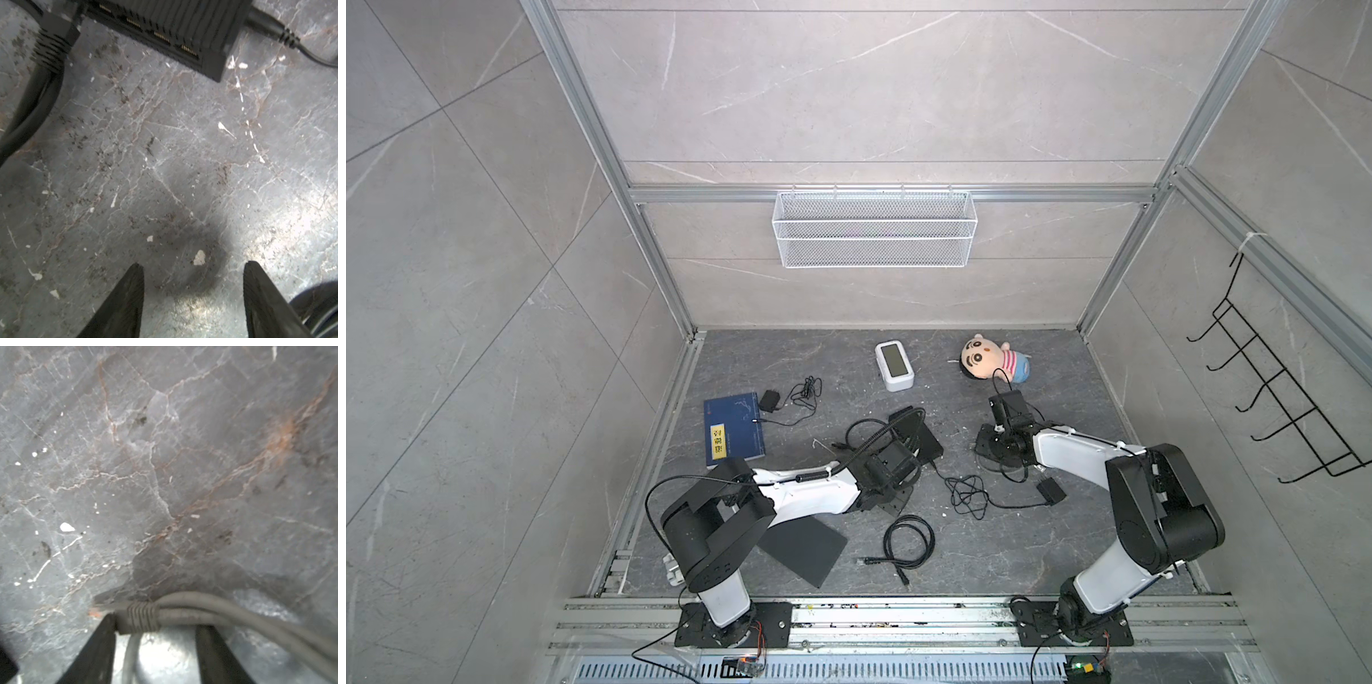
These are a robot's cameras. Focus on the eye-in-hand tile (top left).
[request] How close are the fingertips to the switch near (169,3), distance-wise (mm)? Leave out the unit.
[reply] 108
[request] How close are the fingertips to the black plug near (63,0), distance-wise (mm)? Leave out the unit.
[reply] 127
